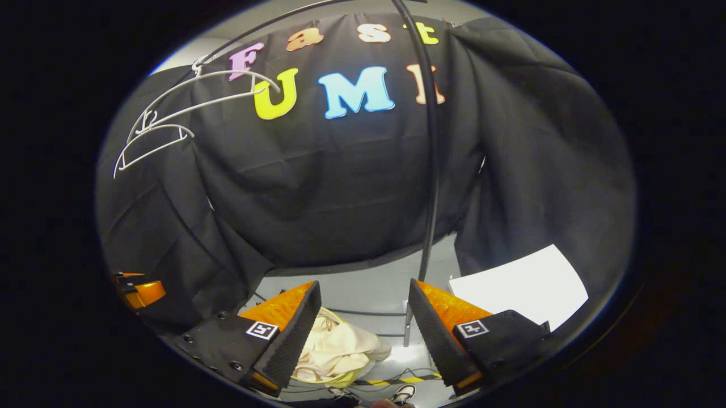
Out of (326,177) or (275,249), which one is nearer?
(326,177)

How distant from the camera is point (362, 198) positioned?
3.213 ft

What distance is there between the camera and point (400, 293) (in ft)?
3.298

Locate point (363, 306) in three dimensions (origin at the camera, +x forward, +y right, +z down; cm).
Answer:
(97.6, -1.2, 69.5)

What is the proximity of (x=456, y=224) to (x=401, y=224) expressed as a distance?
1.444ft

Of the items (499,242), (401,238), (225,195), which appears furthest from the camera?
(401,238)

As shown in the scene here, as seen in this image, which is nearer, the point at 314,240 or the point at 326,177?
the point at 326,177

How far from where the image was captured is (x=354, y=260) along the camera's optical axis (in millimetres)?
1223

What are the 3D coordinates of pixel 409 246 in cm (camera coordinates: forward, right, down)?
(124.2, 31.9, 31.4)

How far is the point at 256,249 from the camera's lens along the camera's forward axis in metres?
1.088

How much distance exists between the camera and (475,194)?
96.6cm

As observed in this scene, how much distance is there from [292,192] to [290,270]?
761mm

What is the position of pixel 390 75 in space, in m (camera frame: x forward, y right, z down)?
(0.660, 0.126, -0.750)

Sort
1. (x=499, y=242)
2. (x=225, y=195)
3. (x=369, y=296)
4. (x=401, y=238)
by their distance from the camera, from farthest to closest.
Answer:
1. (x=401, y=238)
2. (x=369, y=296)
3. (x=225, y=195)
4. (x=499, y=242)

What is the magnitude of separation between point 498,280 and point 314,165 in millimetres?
945

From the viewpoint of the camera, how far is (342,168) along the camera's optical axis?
2.943 ft

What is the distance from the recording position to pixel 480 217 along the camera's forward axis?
0.927 m

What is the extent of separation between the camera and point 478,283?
40.2 centimetres

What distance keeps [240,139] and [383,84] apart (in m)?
0.831

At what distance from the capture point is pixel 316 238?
1082 mm

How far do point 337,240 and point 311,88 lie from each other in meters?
1.011

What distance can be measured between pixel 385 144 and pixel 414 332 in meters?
1.143

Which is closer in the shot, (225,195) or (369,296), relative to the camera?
(225,195)
